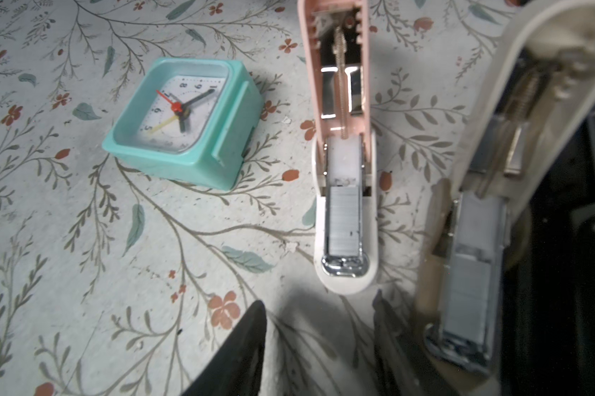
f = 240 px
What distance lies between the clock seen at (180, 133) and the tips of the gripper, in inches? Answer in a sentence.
The clock seen at (180, 133) sits 4.1 inches from the gripper's fingertips.
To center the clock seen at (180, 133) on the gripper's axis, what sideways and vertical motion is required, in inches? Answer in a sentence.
To center the clock seen at (180, 133) on the tool axis, the gripper moves 2.7 inches left and 2.0 inches up.
